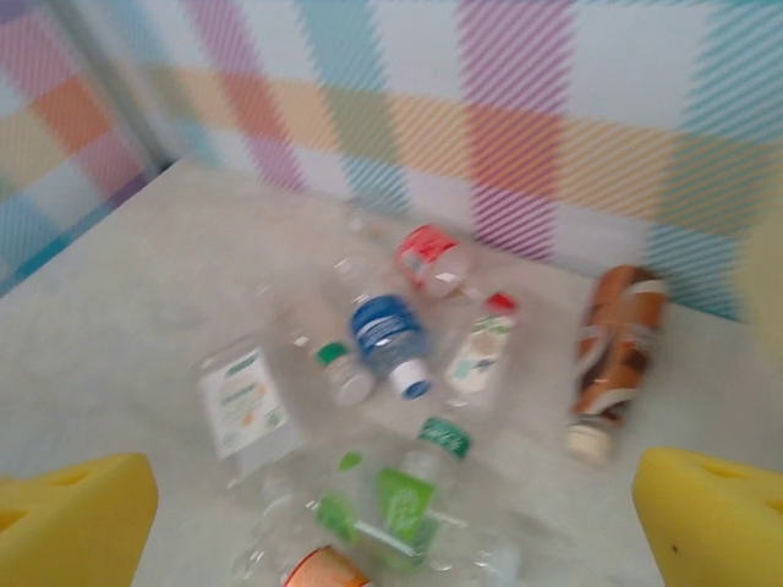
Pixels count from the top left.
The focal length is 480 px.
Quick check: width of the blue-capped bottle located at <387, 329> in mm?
60 millimeters.
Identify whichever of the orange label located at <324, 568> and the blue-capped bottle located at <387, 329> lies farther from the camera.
The blue-capped bottle.
